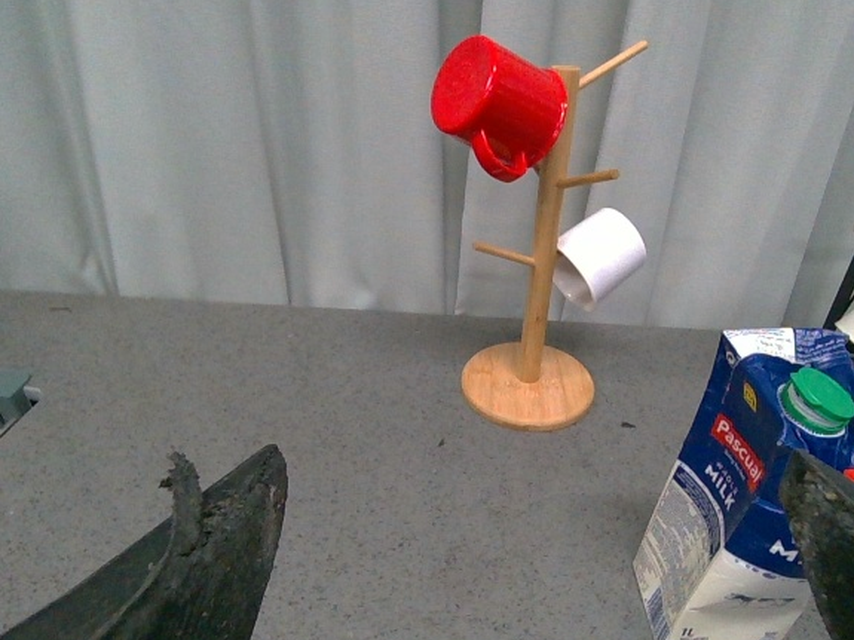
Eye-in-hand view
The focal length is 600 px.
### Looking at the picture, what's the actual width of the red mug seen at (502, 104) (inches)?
4 inches

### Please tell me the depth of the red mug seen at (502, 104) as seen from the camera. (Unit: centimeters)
38 centimeters

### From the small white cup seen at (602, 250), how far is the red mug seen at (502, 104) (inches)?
7 inches

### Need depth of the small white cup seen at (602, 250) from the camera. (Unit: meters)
0.50 meters

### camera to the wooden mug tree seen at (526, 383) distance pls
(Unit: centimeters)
57 centimeters

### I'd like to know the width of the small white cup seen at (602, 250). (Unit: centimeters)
6 centimeters

